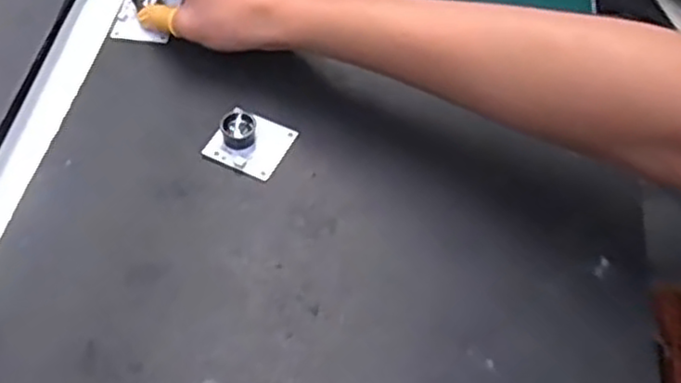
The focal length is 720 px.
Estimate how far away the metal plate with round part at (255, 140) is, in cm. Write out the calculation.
Edges: (217, 129), (283, 157)
Actual size: about 4.6 cm
Size in the image = sqrt((283 - 217)^2 + (157 - 129)^2) = 72 px
Depth = focal length * actual size / size in the image = 720 * 4.6 / 72 = 46.0 cm
